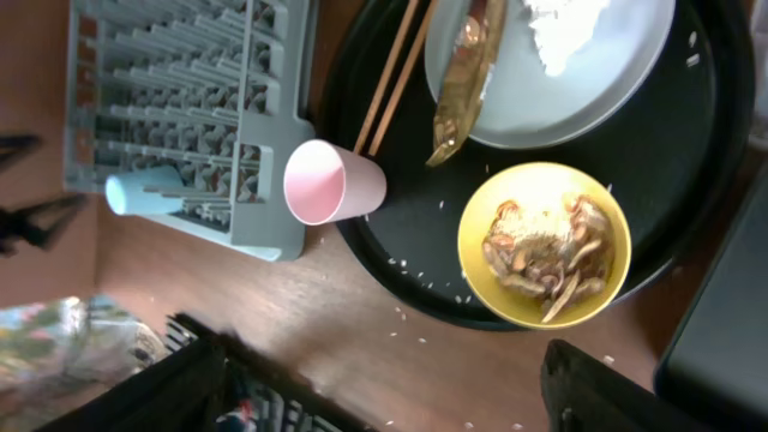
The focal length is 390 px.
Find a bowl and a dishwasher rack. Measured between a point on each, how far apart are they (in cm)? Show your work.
Bowl: pixel (534, 184), depth ≈ 31.0 cm
Dishwasher rack: pixel (187, 67), depth ≈ 51.1 cm
Gap in the image plane ≈ 41.4 cm
Depth gap = 51.1 − 31.0 = 20.1 cm
Distance = √(gap in the image plane² + depth gap²) = √(41.4² + 20.1²) = 46.0 cm
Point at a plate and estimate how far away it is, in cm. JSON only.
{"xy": [543, 108], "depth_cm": 31.9}
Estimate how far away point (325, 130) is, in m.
0.440
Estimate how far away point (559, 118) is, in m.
0.312
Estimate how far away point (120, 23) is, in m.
0.646
